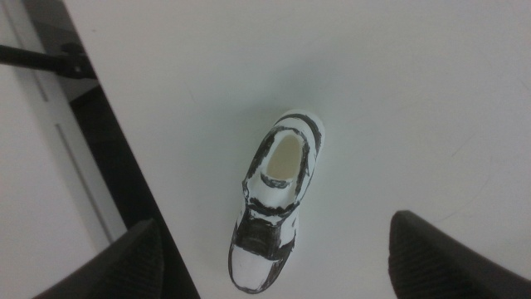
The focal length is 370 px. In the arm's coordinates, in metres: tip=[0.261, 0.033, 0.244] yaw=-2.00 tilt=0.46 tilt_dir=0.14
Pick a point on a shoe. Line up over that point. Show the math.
Shoe: pixel (274, 199)
Spot straight below the gripper: (337, 180)
Offset right in the image ≈ -0.040 m
Offset up in the image ≈ -0.007 m
Image right, in the arm's axes = (cos(yaw), sin(yaw)) = (cos(-2.00), sin(-2.00)) = (-0.416, -0.909)
Image up, in the arm's axes = (-sin(yaw), cos(yaw)) = (0.909, -0.416)
Move = offset right × image right + offset up × image up = -0.040 × (-0.416, -0.909) + (-0.007) × (0.909, -0.416) = (0.010, 0.039) m
New position = tip + move = (0.261, 0.033) + (0.010, 0.039) = (0.271, 0.072) m
Distance to move = √(0.010² + 0.039²) = 0.040 m
Lined up already (within 0.02 m)? 0.040 ≥ 0.02, so no
